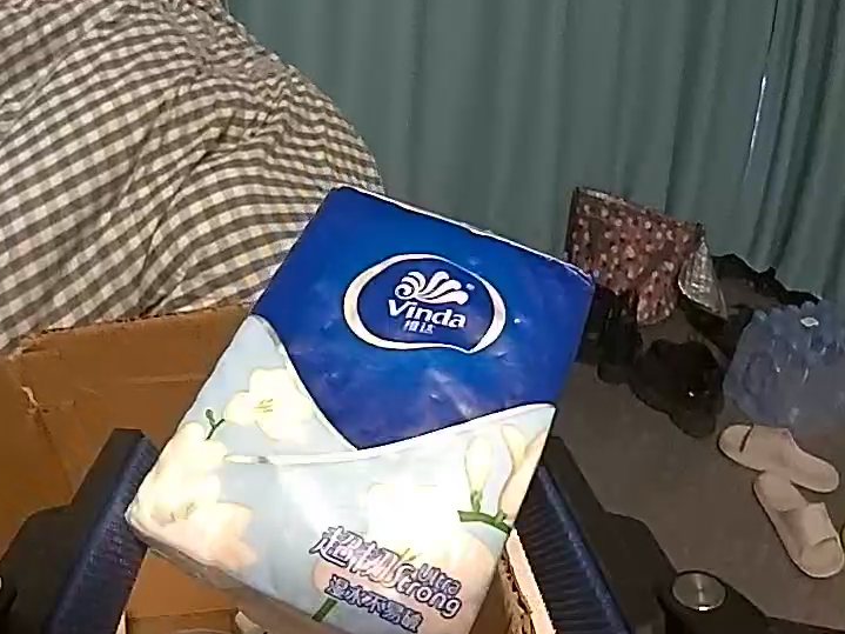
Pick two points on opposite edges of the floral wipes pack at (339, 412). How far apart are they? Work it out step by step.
Physical size ≈ 5.0 cm
Edge pixels: (219, 359), (522, 494)
Size in the image = √((522 − 219)² + (494 − 359)²) = 332 px
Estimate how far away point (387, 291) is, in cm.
11.7
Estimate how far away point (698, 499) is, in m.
1.253
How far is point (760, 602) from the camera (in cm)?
101.2
